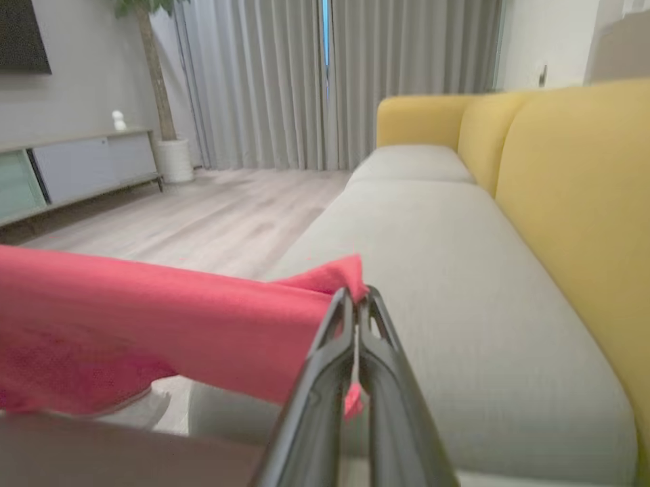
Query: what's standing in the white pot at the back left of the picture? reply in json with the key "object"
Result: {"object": "plant"}
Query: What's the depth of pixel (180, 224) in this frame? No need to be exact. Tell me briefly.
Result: The camera is 2.1 m from pixel (180, 224).
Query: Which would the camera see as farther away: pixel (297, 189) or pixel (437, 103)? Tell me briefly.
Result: Pixel (297, 189) sits farther back.
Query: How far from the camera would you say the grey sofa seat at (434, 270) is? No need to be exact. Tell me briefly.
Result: Maybe 0.6 m.
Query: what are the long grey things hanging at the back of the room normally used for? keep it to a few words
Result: covering a window
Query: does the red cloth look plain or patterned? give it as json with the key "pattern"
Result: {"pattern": "plain"}
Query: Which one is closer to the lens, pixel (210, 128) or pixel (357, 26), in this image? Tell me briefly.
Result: The closer one is pixel (357, 26).
